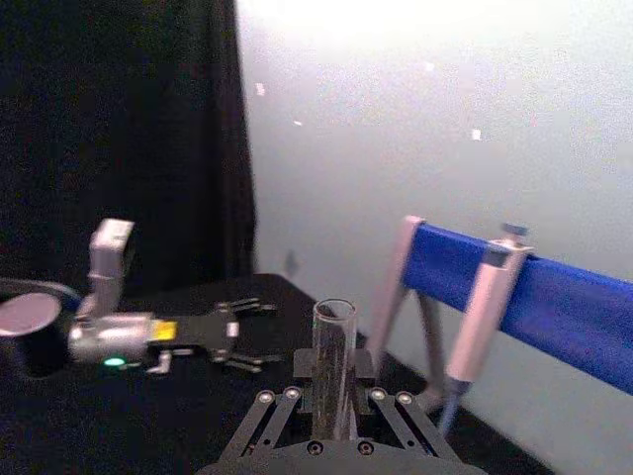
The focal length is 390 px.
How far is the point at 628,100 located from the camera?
0.329m

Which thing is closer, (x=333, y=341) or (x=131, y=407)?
(x=333, y=341)

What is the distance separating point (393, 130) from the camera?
57.8 cm

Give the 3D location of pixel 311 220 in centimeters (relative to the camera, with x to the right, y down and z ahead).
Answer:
(-0.6, -3.7, 82.5)

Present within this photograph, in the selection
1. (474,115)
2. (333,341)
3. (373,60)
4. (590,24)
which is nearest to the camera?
(333,341)

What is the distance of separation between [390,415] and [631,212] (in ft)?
1.123

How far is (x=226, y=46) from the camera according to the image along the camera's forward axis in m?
0.969

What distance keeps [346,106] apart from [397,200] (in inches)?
7.65

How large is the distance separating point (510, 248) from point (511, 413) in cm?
28.0

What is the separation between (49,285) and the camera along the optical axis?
44.0 cm

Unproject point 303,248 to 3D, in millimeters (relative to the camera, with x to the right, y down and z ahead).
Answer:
(-24, 25, 874)

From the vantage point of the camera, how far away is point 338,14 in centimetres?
64.1

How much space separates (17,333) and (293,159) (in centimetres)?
59.6

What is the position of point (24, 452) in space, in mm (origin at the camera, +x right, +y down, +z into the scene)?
(-329, 244, 440)

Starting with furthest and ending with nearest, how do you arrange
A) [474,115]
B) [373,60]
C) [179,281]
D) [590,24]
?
1. [179,281]
2. [373,60]
3. [474,115]
4. [590,24]

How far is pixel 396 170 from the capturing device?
0.587 metres

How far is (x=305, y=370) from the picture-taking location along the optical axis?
0.145 m

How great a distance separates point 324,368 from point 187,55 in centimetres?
98.3

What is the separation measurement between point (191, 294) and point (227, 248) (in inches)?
8.92

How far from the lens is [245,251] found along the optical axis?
111.0cm

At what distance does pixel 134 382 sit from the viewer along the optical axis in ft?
1.841

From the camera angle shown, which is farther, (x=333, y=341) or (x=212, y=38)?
(x=212, y=38)

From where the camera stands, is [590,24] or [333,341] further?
[590,24]
